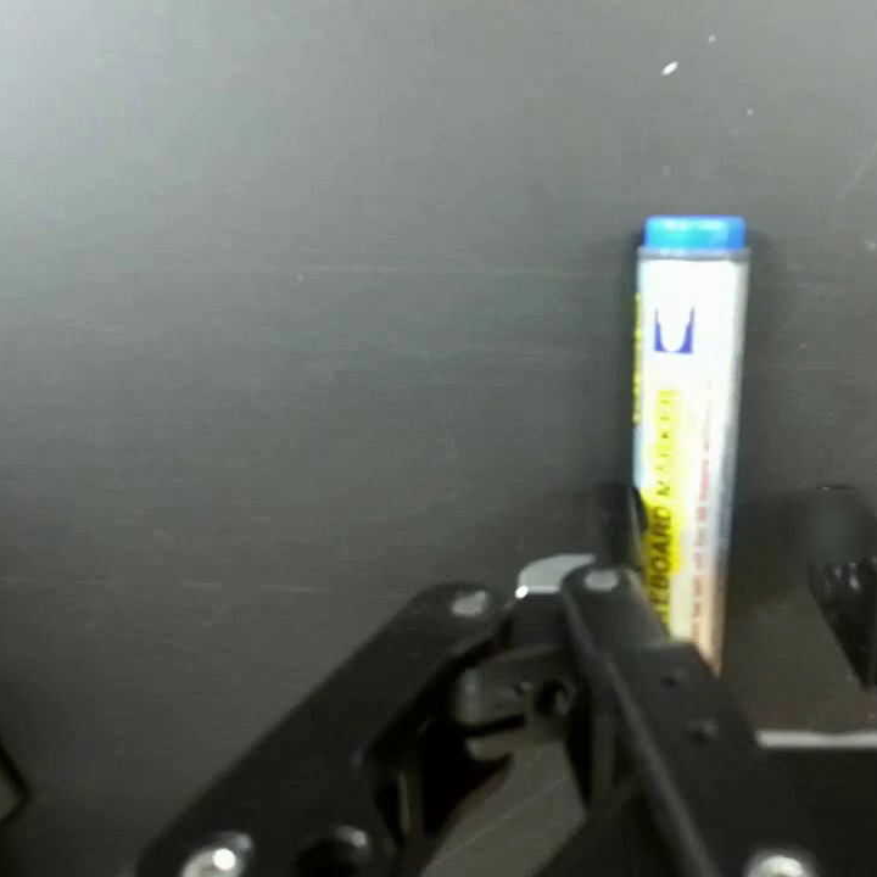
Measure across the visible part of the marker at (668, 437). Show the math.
Physical span ≈ 1.8 cm
Opposite edges: (632, 435), (735, 442)
Apparent span = √((735 − 632)² + (442 − 435)²) = 103 px
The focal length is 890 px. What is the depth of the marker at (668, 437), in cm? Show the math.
Distance from the camera = focal length × physical span ÷ apparent span = 890 × 1.8 ÷ 103 = 15.6 cm
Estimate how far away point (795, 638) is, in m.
0.183
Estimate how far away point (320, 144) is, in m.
0.158
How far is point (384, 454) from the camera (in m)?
0.173
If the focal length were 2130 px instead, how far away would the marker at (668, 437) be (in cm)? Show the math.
Distance from the camera = focal length × physical span ÷ apparent span = 2130 × 1.8 ÷ 103 = 37.2 cm
